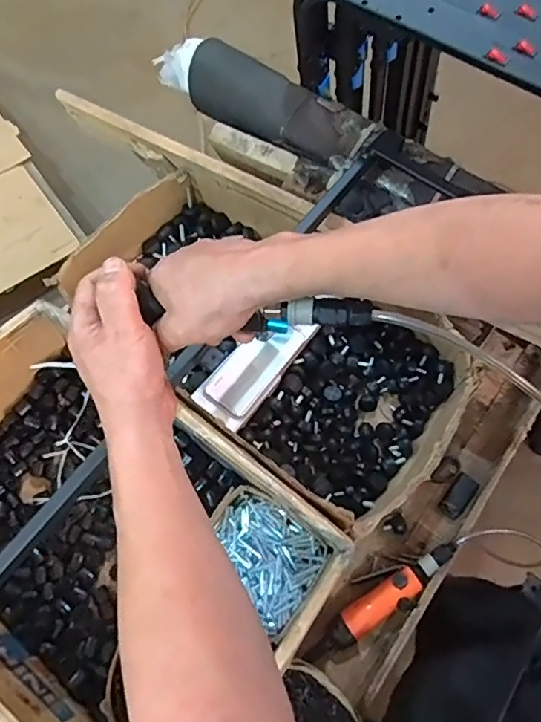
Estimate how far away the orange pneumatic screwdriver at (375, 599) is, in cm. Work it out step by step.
Opposite edges: (309, 662), (457, 541)
True size across the line of sight ≈ 26.6 cm
Size in pixels = √((457 − 309)² + (662 − 541)²) = 191 px
Focal length ≈ 540 px
Depth = focal length × true size ÷ size in pixels = 540 × 26.6 ÷ 191 = 75.2 cm
